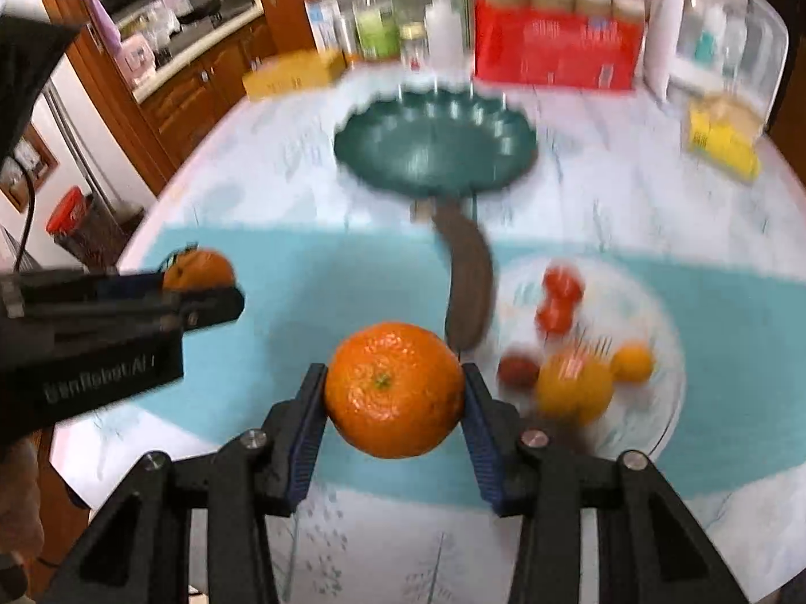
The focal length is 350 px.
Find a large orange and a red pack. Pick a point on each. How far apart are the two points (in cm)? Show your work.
Large orange: pixel (396, 381), depth ≈ 10.0 cm
Red pack: pixel (551, 19), depth ≈ 35.1 cm
Difference in the image plane ≈ 45.2 cm
Depth difference = 35.1 - 10.0 = 25.1 cm
Straight-line distance = √(difference in the image plane² + depth difference²) = √(45.2² + 25.1²) = 51.7 cm
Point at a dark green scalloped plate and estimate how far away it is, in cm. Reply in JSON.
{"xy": [415, 143], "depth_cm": 39.9}
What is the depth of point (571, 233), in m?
0.302
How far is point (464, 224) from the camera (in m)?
0.288
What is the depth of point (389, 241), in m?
0.327
